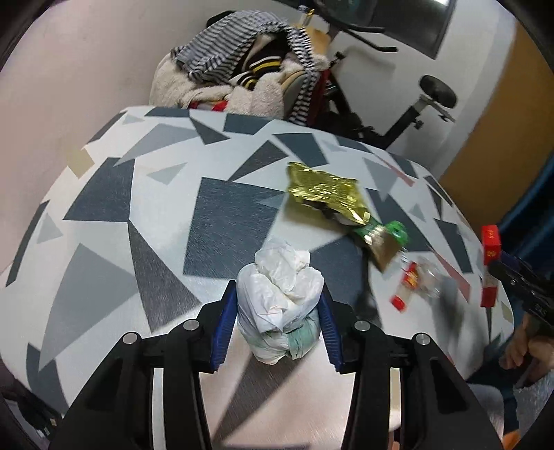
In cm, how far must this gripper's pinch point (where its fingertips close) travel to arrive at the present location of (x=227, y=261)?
8.9

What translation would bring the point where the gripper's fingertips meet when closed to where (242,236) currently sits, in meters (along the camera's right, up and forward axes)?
(-0.036, 0.028, 0.099)

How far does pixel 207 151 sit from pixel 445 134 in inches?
48.90

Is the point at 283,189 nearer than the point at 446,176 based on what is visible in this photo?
Yes

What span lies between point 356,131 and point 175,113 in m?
0.736

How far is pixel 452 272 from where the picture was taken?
0.905 ft

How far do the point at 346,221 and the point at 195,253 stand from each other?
17.7 centimetres

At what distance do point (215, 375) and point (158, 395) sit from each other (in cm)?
5.4

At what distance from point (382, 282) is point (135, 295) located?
0.270 metres

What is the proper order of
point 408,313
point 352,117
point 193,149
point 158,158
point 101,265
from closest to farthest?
point 101,265 → point 408,313 → point 158,158 → point 193,149 → point 352,117

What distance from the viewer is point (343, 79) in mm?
1045

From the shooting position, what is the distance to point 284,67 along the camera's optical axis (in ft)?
1.698

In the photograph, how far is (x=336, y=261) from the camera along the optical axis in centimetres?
23.8

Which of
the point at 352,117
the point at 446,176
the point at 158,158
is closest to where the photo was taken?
the point at 158,158

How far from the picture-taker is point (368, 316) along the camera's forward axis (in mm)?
198

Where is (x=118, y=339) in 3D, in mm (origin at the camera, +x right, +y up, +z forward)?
(-135, -94, 128)

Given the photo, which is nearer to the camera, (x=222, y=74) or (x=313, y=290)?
(x=313, y=290)

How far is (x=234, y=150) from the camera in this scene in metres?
0.336

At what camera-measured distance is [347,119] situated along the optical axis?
85.7 centimetres

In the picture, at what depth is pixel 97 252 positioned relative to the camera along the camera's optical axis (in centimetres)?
16.8

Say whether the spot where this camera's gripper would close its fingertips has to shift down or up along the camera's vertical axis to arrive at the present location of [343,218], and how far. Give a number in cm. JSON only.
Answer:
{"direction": "up", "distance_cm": 4.8}

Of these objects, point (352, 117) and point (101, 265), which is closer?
point (101, 265)

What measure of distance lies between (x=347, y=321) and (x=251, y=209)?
0.200 metres

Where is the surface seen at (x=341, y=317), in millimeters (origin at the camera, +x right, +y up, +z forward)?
(28, -37, 81)

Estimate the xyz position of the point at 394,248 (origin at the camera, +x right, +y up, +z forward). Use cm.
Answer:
(15.9, -2.5, 25.2)

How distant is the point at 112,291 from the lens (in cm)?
15.2

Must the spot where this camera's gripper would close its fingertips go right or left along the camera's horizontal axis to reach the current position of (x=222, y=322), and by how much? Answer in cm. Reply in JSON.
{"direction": "left", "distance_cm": 2.1}
